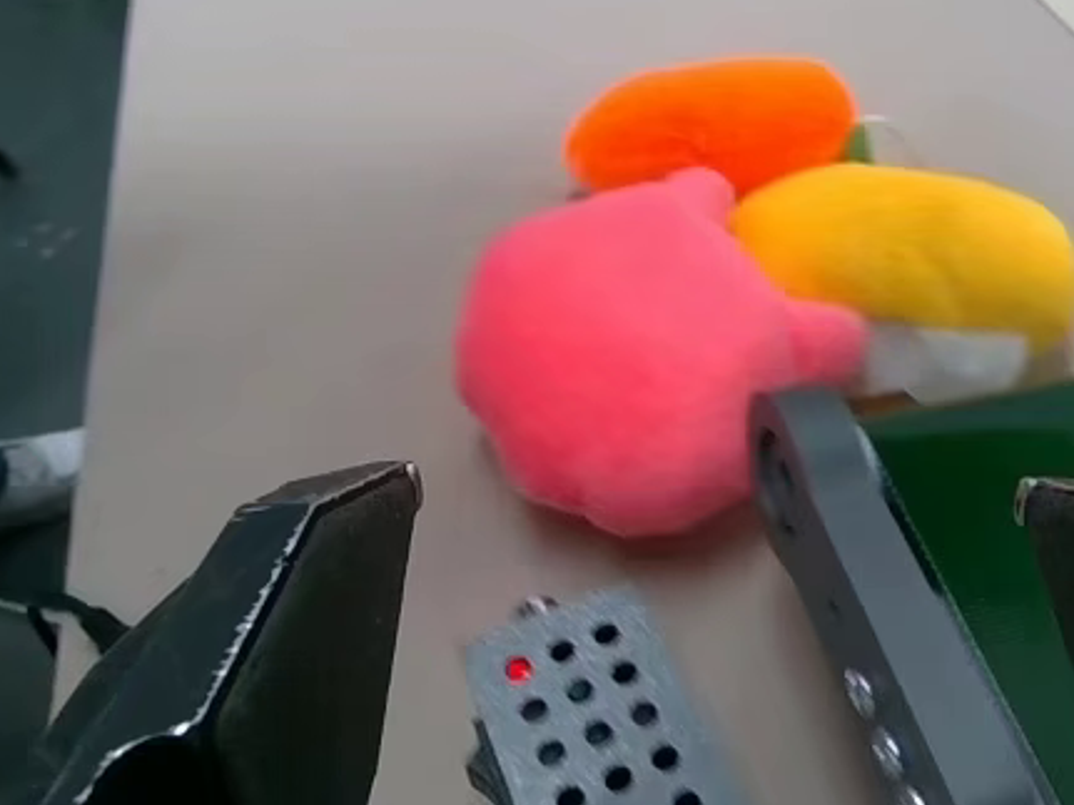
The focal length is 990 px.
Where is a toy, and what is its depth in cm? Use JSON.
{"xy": [624, 332], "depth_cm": 23.6}
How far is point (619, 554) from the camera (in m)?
0.25
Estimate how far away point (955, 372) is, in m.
0.26
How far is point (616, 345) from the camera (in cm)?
23.5
